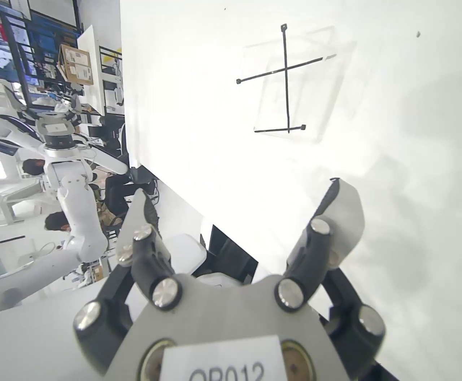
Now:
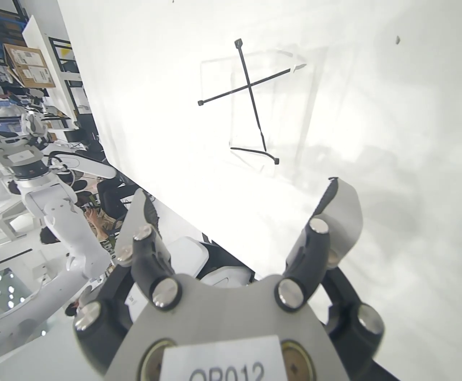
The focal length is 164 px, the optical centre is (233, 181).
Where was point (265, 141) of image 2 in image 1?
[290, 122]
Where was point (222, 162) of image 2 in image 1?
[244, 145]
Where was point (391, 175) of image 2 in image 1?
[408, 150]
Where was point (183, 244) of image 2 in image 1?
[182, 241]
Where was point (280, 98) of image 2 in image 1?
[309, 84]
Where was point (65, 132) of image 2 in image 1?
[89, 127]
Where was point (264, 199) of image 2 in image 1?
[280, 181]
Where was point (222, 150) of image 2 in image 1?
[246, 131]
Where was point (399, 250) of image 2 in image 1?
[414, 227]
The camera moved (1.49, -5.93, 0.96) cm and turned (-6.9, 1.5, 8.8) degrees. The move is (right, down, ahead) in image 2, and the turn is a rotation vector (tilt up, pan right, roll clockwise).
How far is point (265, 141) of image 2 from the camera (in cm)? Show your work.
Same point in image 1: (290, 122)
Lens distortion: small
Without the rotation = (290, 122) rotated by (6.9, -1.5, -8.8) degrees = (277, 91)
Parallax in y = 91 - 141 = -50 px
Pixels from centre = 91 - 181 = -90 px
Depth = (focal length · move down - pixels from centre · move ahead) / parallax = (164 · (-5.93) - (-90) · 0.96) / (-50) = (-972.52 - (-86.4)) / (-50) = -886.12 / (-50) = 17.7 cm
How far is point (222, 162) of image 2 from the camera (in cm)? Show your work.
Same point in image 1: (244, 145)
Lens distortion: small
Without the rotation = (244, 145) rotated by (6.9, -1.5, -8.8) degrees = (233, 123)
Parallax in y = 123 - 162 = -39 px
Pixels from centre = 123 - 181 = -58 px
Depth = (focal length · move down - pixels from centre · move ahead) / parallax = (164 · (-5.93) - (-58) · 0.96) / (-39) = (-972.52 - (-55.68)) / (-39) = -916.84 / (-39) = 23.5 cm
